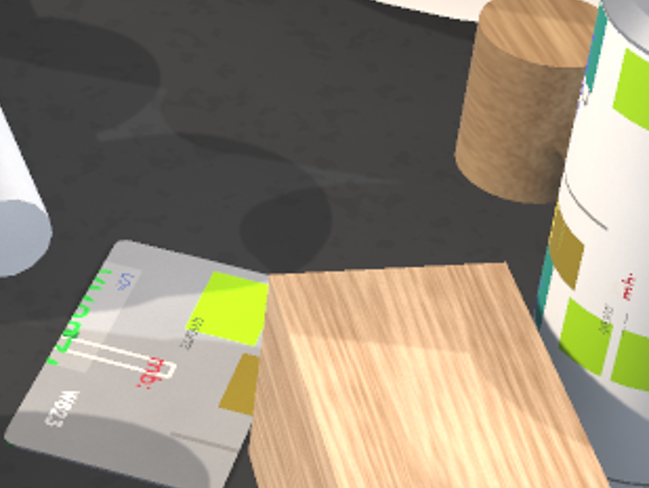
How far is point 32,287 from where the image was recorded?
55.4cm

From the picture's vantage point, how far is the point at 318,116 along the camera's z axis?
0.633 m

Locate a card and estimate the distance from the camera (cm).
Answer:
(152, 373), 53.1 cm

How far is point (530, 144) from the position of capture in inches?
23.50

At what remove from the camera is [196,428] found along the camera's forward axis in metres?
0.517
